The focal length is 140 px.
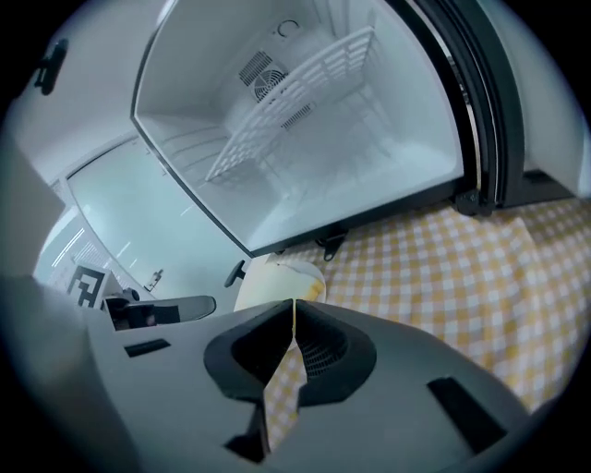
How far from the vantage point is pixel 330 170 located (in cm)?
32.4

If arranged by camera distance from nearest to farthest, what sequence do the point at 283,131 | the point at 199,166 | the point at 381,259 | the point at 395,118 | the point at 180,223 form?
the point at 381,259 → the point at 395,118 → the point at 199,166 → the point at 283,131 → the point at 180,223

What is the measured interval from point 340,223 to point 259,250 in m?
0.18

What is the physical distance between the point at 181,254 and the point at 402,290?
4.927 ft

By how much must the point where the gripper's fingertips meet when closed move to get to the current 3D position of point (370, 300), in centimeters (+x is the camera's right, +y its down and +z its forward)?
(8.6, 2.0, 2.3)

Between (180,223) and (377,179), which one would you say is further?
(180,223)

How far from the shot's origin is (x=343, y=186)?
0.768ft

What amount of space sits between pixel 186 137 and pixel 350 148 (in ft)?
1.22

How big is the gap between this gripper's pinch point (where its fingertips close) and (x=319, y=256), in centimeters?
14.0

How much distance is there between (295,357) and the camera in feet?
0.42

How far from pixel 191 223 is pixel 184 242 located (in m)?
0.21

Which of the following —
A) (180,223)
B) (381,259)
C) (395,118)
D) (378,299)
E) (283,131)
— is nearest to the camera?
(378,299)

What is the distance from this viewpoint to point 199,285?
1.10 m

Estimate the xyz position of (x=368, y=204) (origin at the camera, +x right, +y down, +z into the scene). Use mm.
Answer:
(89, -34, 157)

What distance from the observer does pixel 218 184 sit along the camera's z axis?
27.2 centimetres

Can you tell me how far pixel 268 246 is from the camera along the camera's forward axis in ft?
0.88

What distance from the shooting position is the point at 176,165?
0.21 meters

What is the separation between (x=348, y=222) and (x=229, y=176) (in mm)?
281

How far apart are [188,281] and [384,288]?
1.46 meters

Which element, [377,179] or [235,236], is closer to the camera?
[377,179]

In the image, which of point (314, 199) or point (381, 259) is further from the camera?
point (314, 199)

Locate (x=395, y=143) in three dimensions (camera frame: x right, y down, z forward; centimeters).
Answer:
(19.9, -17.8, 21.5)

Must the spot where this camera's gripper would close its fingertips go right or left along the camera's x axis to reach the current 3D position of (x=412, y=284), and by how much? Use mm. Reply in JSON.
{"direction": "right", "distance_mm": 123}

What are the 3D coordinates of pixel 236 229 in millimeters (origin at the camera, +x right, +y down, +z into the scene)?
(-128, -6, 286)

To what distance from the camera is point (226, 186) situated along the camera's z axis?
287mm

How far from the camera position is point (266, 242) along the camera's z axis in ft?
0.89

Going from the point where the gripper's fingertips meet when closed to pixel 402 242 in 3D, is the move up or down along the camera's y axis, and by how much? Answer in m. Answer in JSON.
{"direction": "up", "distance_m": 0.040}
